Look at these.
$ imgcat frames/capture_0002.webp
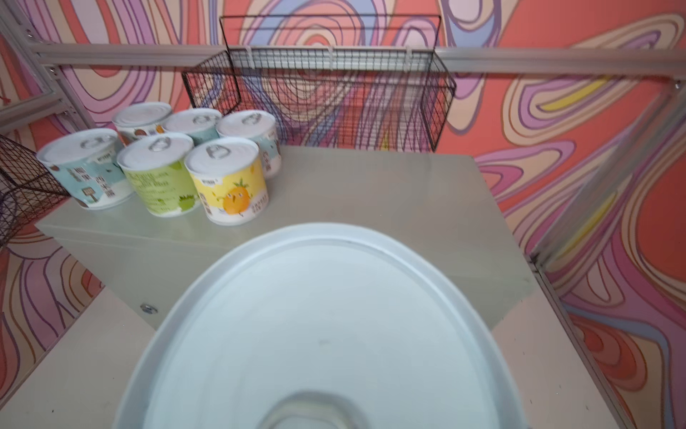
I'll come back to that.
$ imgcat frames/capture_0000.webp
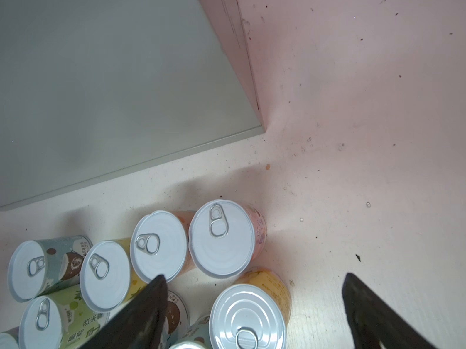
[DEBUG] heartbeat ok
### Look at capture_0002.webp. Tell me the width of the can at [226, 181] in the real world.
roughly 2.8in

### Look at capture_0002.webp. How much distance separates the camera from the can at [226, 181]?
roughly 9.4in

